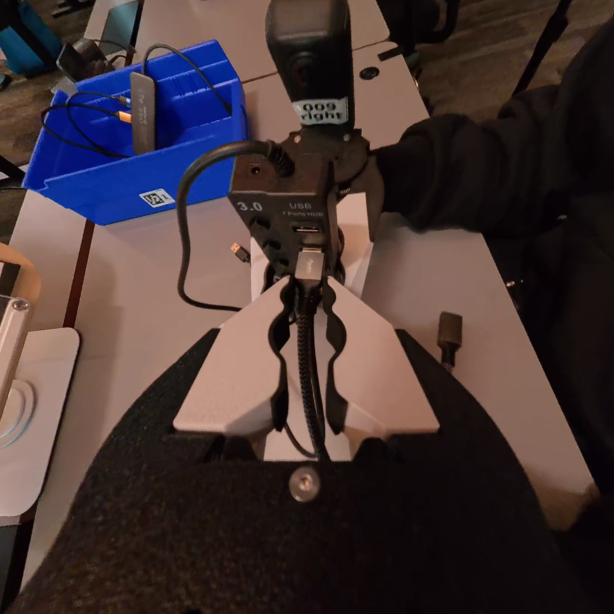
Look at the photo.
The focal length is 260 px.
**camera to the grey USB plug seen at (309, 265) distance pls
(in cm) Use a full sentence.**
Relative to the camera, the grey USB plug seen at (309, 265) sits at a depth of 13.8cm.

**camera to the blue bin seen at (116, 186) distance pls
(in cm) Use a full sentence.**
Relative to the camera, the blue bin seen at (116, 186) sits at a depth of 36.4cm.

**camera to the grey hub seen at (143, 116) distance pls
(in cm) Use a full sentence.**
Relative to the camera, the grey hub seen at (143, 116) sits at a depth of 42.8cm.

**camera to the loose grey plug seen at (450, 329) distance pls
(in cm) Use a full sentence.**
Relative to the camera, the loose grey plug seen at (450, 329) sits at a depth of 25.4cm.

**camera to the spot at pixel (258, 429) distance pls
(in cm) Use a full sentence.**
Relative to the camera, the spot at pixel (258, 429) sits at a depth of 6.9cm.

